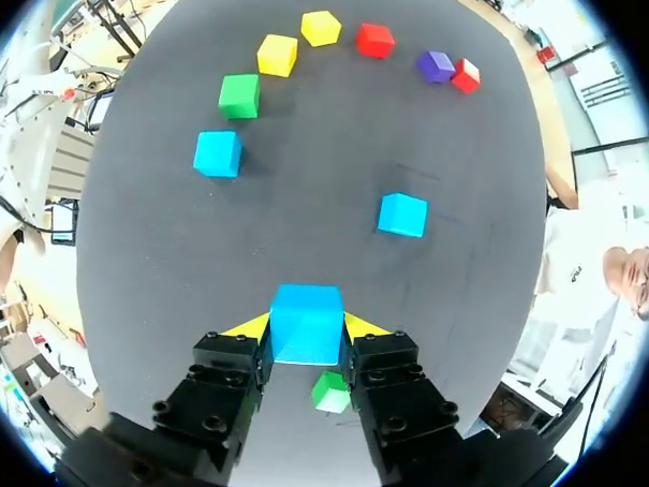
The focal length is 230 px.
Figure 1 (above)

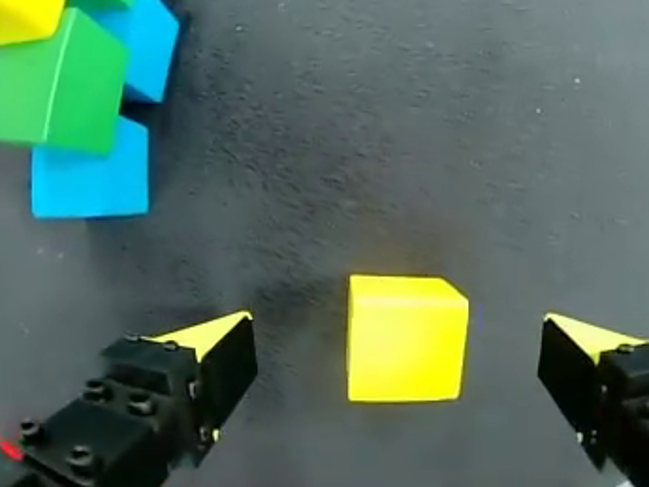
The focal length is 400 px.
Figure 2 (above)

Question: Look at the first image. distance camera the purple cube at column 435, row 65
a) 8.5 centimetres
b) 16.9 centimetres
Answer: b) 16.9 centimetres

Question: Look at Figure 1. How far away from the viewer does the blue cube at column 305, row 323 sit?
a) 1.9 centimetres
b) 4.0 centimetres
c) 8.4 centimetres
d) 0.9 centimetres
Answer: c) 8.4 centimetres

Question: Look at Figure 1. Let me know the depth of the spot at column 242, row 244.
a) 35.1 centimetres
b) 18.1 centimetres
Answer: b) 18.1 centimetres

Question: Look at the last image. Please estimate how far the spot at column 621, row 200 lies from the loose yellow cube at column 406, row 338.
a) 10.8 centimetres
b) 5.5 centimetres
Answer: a) 10.8 centimetres

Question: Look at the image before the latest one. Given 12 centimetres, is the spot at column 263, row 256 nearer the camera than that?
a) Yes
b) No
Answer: b) No

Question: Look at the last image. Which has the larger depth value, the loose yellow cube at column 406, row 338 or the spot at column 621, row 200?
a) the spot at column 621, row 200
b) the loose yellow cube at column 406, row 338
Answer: a) the spot at column 621, row 200

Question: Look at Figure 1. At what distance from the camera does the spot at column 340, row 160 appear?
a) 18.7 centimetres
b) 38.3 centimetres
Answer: a) 18.7 centimetres

